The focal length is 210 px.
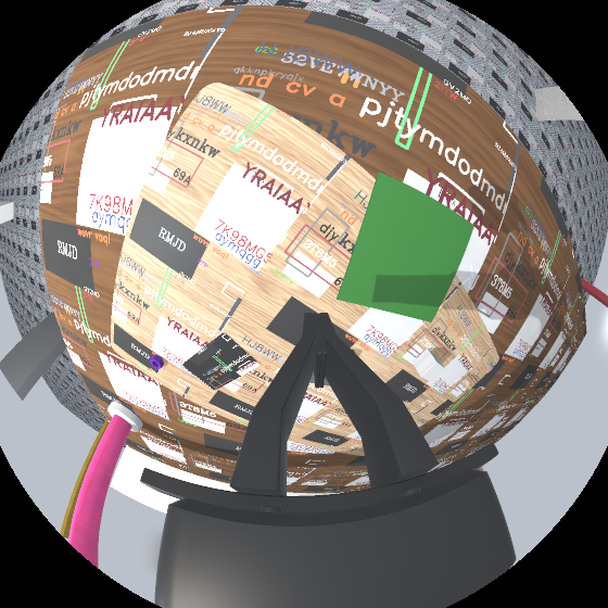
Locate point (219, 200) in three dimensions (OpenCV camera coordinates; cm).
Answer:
(-6.4, -7.9, 13.6)

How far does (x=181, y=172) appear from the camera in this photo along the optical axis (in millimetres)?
122

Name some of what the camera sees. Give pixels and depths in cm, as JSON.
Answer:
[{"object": "nut", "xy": [155, 364], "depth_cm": 21.0}, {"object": "card", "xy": [220, 362], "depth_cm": 21.0}, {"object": "tile", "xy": [405, 252], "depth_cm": 15.6}, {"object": "block", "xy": [428, 365], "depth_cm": 19.7}]

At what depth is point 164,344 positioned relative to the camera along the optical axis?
0.200 m

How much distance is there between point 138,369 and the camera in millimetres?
224

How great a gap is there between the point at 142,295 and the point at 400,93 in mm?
302

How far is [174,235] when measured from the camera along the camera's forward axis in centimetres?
14.6

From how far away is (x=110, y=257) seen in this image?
0.489 ft

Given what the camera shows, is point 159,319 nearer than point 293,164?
No

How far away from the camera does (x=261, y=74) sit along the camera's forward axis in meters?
0.087

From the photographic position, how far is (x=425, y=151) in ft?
0.385

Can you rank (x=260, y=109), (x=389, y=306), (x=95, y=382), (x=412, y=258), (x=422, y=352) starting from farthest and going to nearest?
(x=95, y=382), (x=422, y=352), (x=389, y=306), (x=412, y=258), (x=260, y=109)

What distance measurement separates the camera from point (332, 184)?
0.440 ft

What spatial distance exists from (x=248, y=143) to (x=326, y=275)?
121 millimetres

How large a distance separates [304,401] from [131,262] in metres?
0.254

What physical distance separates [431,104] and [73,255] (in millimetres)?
415

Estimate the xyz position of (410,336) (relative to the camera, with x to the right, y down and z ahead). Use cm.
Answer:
(11.4, 3.4, 20.2)

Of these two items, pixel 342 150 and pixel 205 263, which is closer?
pixel 342 150
